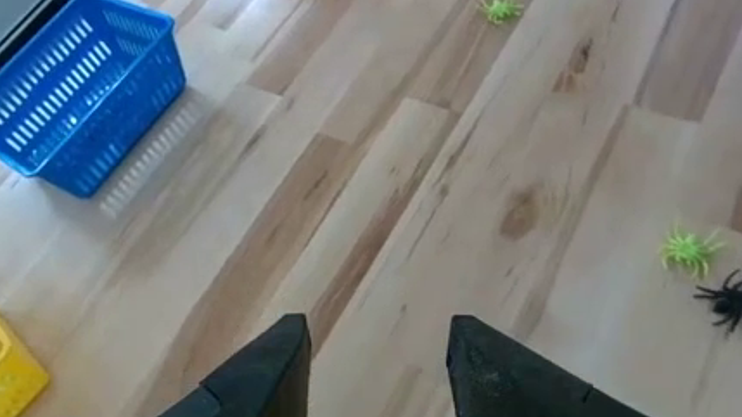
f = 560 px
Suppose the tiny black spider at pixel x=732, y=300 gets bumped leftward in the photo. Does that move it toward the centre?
yes
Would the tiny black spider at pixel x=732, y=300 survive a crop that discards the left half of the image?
yes
